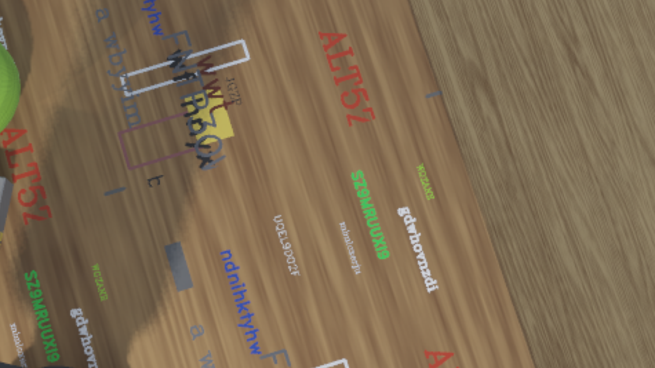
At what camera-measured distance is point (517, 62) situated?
172.4 centimetres

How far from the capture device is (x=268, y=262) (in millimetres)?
793

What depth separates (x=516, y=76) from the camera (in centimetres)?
172.1

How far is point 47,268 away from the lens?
786 millimetres

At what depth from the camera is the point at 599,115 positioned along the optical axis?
171.7cm
